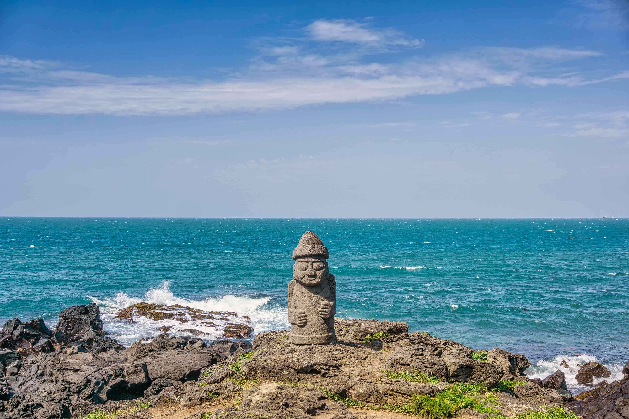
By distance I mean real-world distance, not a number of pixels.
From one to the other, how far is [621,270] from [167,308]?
1966 inches

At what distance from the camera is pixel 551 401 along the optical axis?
12.5 meters

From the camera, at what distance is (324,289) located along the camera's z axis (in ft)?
44.7

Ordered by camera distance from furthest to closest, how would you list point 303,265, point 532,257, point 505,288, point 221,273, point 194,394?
1. point 532,257
2. point 221,273
3. point 505,288
4. point 303,265
5. point 194,394

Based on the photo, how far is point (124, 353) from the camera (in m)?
21.0

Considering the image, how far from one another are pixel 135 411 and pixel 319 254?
6.09 metres

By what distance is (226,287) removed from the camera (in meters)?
42.9

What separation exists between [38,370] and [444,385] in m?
14.3

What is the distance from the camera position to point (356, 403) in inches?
417

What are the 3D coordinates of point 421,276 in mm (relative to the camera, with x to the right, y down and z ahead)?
(11144, 7036, 49062)

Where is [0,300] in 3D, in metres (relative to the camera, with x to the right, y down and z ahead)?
(-24.71, 7.16, 36.91)

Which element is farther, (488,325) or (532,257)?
(532,257)

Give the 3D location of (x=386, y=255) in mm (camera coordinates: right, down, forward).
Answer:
(10700, 6801, 69500)

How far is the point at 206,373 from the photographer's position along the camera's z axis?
46.6ft

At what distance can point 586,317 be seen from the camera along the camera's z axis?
104ft

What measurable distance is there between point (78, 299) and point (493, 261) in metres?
49.5

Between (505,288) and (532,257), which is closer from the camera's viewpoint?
(505,288)

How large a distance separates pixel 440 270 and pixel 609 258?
28.9 m

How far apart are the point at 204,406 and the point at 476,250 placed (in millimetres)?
71600

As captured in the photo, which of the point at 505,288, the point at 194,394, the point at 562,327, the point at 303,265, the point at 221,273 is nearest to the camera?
the point at 194,394

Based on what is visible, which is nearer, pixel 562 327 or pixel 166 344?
pixel 166 344

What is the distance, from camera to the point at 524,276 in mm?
49281

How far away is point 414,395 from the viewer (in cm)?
1041
